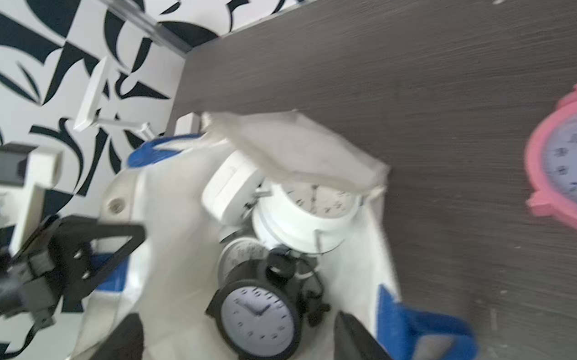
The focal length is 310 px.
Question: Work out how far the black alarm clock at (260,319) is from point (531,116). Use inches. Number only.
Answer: 13.8

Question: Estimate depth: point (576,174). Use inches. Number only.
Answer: 11.3

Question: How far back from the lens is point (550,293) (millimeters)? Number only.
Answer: 312

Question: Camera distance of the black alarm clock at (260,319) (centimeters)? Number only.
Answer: 36.4

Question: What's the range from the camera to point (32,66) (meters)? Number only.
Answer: 0.625

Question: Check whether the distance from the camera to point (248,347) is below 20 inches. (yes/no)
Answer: Yes.

